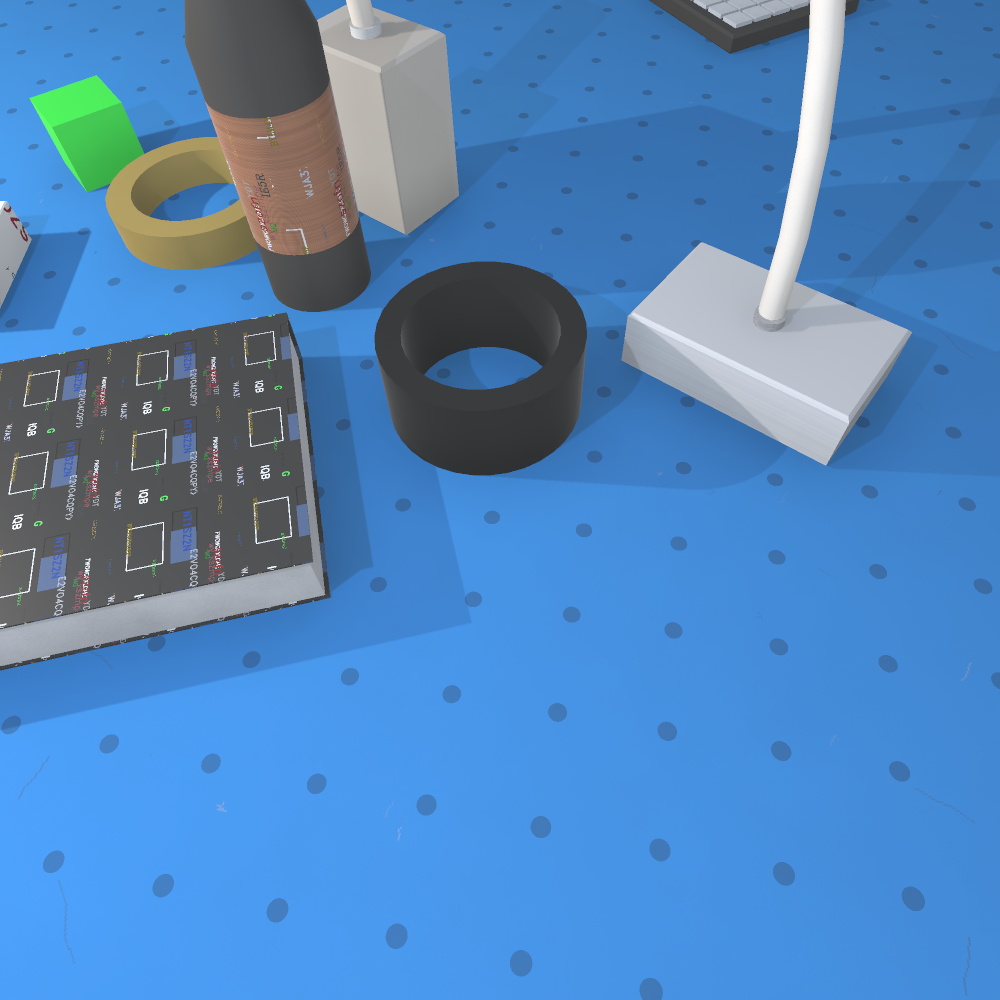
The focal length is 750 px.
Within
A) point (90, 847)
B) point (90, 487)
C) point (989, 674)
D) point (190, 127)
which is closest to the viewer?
point (90, 847)

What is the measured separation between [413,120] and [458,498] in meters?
0.227

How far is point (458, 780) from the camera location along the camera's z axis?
0.939 feet

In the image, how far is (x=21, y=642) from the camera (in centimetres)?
30.6

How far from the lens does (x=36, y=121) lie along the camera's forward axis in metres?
0.565

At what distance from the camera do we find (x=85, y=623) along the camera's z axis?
12.03 inches

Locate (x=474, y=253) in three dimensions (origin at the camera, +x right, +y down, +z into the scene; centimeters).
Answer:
(-1.6, -15.2, 46.2)

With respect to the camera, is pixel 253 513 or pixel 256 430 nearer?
pixel 253 513

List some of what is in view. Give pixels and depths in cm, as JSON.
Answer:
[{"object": "cube", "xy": [89, 130], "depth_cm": 48.7}]

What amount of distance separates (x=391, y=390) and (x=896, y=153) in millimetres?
402

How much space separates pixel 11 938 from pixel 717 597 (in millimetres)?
295

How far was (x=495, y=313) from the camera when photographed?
395 millimetres

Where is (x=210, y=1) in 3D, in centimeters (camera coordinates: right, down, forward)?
(-12.0, -20.6, 31.0)

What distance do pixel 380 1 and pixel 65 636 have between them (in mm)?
613

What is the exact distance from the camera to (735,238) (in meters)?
0.462

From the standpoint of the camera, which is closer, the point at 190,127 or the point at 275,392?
the point at 275,392

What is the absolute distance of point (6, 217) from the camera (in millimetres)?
458

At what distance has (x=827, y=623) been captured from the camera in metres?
0.318
